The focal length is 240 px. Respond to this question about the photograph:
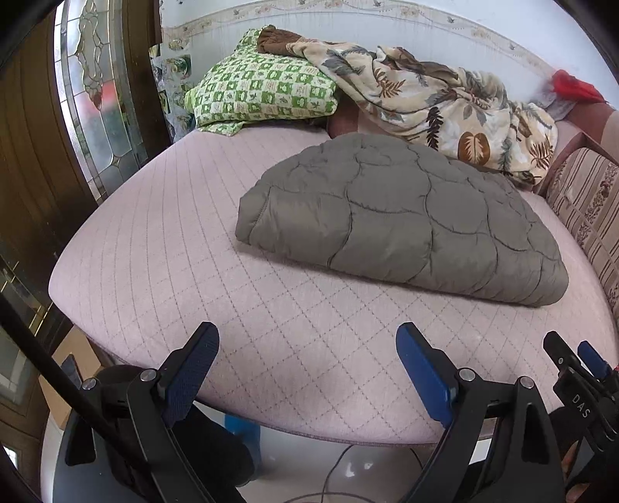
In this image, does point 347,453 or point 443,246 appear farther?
point 347,453

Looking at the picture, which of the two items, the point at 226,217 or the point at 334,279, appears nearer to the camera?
the point at 334,279

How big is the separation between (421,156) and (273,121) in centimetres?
57.1

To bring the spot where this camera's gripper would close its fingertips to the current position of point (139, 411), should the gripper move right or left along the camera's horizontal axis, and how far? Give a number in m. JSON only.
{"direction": "left", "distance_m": 0.051}

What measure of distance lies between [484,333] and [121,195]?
797 millimetres

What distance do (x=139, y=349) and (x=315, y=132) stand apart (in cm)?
72.9

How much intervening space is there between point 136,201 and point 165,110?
0.685m

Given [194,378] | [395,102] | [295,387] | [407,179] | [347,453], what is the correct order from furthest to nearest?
1. [395,102]
2. [347,453]
3. [407,179]
4. [295,387]
5. [194,378]

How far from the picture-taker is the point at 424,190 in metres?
0.264

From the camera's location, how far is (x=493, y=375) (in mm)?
198

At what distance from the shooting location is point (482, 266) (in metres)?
0.229

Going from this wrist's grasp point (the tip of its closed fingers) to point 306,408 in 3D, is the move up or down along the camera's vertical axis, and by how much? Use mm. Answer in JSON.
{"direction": "down", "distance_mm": 111}

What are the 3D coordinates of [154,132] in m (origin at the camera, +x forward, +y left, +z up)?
(0.838, 0.732, 0.602)

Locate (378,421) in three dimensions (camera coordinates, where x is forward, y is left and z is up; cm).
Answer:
(18.7, -6.9, -16.0)

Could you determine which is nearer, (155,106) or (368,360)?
(368,360)

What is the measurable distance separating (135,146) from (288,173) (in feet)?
3.256

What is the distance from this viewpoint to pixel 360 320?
25.8 centimetres

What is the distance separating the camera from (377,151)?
341mm

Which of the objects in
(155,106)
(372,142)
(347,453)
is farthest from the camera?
(155,106)

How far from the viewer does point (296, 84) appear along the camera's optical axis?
529 mm

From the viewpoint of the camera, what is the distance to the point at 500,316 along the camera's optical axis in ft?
0.828

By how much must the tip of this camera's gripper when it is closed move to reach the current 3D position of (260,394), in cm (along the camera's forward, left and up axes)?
(7.6, 4.7, -9.9)

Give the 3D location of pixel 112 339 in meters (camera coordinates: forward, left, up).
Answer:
(0.226, 0.265, -0.109)

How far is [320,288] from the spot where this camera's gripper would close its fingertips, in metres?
0.159

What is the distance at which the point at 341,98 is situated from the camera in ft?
1.928

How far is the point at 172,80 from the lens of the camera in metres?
0.676

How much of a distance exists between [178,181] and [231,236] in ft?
0.914
